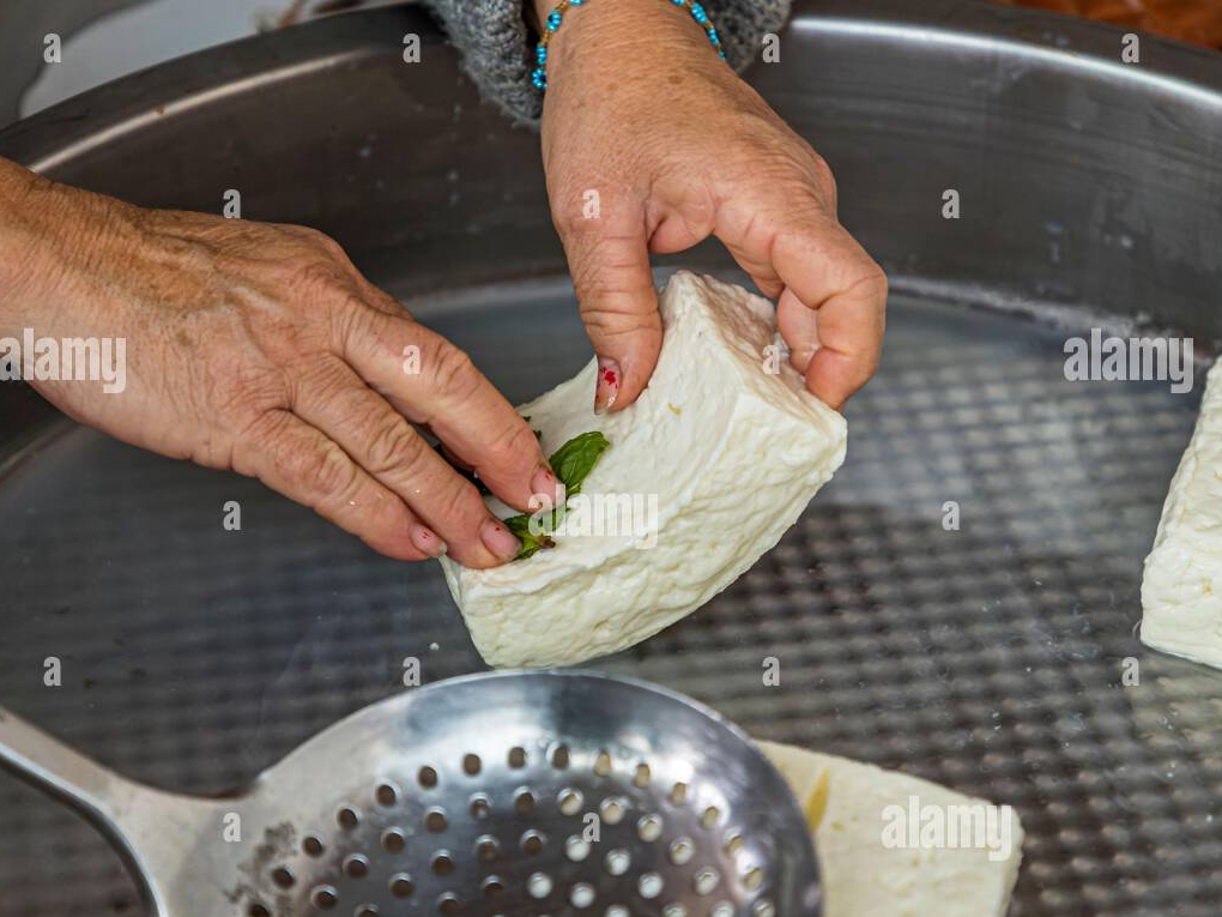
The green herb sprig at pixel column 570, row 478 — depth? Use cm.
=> 74.0 centimetres
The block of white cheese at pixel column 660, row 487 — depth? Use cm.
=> 72.3 centimetres
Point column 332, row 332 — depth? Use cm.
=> 71.6 centimetres
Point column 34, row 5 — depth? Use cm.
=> 92.8 centimetres
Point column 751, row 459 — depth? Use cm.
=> 71.5 centimetres
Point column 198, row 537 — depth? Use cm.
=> 80.4 centimetres
